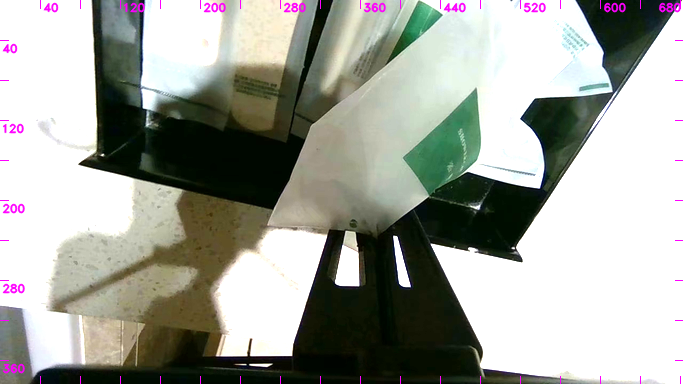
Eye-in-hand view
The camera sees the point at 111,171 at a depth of 150 mm.
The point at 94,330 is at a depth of 481 mm.
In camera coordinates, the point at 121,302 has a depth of 242 mm.
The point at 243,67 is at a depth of 164 mm.
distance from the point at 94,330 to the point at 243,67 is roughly 500 mm
